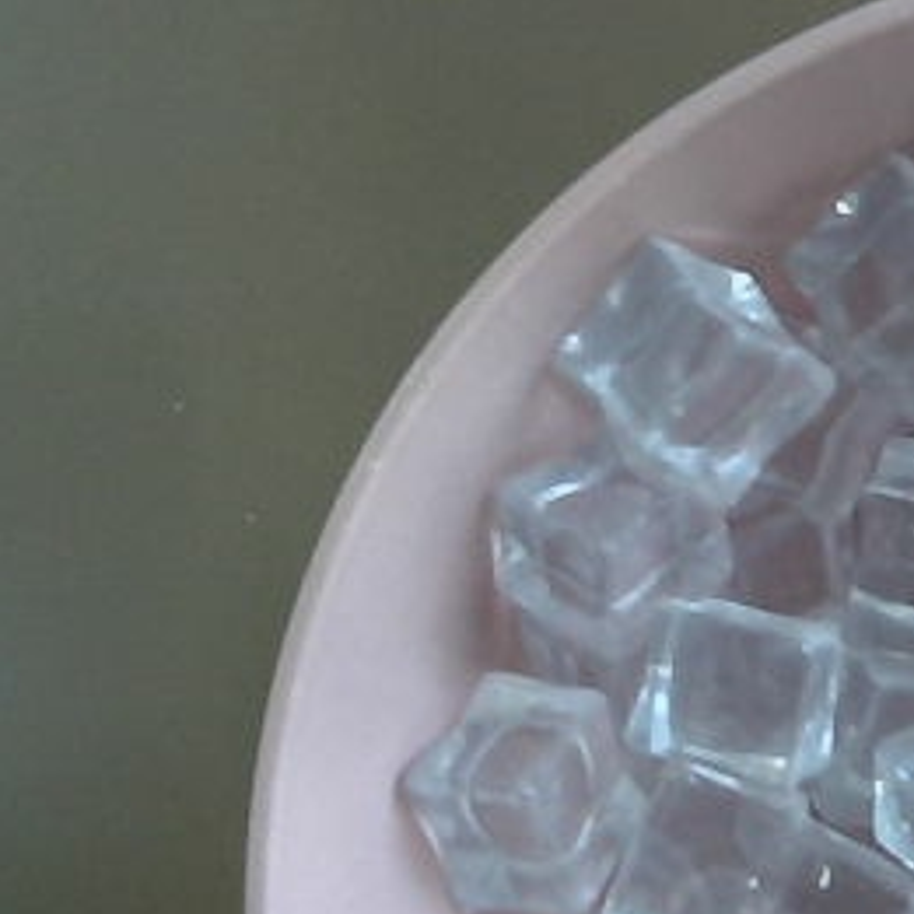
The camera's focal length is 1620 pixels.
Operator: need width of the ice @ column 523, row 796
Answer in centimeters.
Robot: 3.1
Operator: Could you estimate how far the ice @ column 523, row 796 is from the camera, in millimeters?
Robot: 214
